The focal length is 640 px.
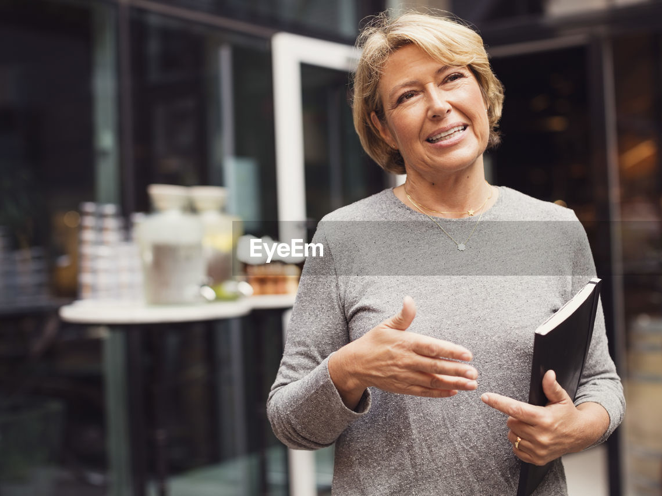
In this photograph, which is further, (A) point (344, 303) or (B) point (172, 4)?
(B) point (172, 4)

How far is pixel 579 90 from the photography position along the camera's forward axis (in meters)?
5.67

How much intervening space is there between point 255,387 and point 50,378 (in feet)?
3.22

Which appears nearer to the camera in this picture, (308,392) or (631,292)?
(308,392)

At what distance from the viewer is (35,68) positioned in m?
3.11

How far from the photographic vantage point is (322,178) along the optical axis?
289 centimetres

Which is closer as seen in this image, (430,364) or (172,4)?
(430,364)

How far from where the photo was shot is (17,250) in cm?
295

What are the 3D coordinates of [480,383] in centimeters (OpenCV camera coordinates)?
(22, 20, 94)

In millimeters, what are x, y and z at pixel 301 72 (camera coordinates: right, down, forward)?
(-92, -557, 2034)

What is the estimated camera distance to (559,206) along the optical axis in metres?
1.05

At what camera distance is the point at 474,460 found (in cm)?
94

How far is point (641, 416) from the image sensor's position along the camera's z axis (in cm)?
344

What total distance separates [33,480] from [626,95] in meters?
3.79

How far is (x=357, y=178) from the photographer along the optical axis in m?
3.40

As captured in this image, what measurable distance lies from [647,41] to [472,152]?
325cm

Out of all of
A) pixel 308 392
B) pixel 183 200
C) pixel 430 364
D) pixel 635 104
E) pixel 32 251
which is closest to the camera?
pixel 430 364

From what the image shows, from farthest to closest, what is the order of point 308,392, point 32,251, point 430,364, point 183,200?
point 32,251 > point 183,200 > point 308,392 > point 430,364

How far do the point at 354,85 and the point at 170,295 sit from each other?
128cm

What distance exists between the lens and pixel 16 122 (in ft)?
9.94

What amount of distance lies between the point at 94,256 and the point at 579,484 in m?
2.68

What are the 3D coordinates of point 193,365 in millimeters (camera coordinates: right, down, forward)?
(-721, 615, 3365)

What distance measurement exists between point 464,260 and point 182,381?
8.76ft
